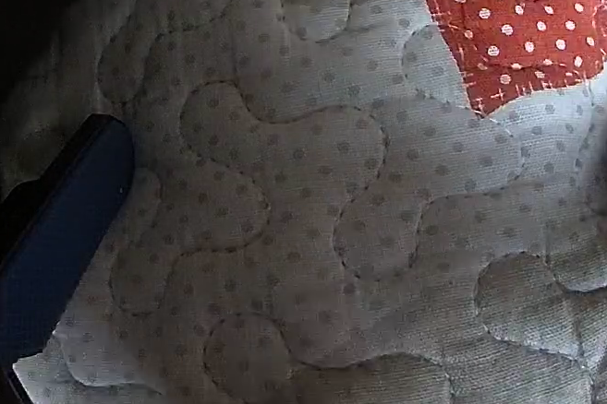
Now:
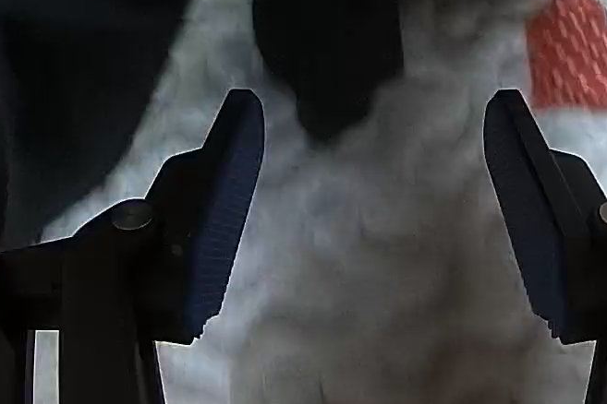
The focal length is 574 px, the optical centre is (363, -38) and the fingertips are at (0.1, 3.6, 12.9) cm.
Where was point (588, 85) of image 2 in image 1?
[537, 52]
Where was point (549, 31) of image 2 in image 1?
out of view
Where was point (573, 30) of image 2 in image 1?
out of view
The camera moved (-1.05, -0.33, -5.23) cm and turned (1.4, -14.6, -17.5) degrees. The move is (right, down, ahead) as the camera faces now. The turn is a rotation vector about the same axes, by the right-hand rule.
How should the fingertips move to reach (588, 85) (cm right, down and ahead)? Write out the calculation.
Match in image 1: (537, 52)
Lens distortion: too large to triangulate
Depth ~ 14.3 cm
Right of the camera ~ 6.0 cm
Down from the camera ~ 3.3 cm
Offset = (right, down, depth) - fingertips = (6.0, 3.3, 14.3) - (0.1, 3.6, 12.9) = (5.9, -0.3, 1.4) cm
Would the fingertips close on that exact spot? no
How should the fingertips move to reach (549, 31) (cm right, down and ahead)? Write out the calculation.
Match in image 1: out of view, so can't triangulate
Depth ~ 15.5 cm
Right of the camera ~ 5.2 cm
Down from the camera ~ 2.0 cm
Offset = (right, down, depth) - fingertips = (5.2, 2.0, 15.5) - (0.1, 3.6, 12.9) = (5.1, -1.6, 2.6) cm
Would the fingertips close on that exact spot? no
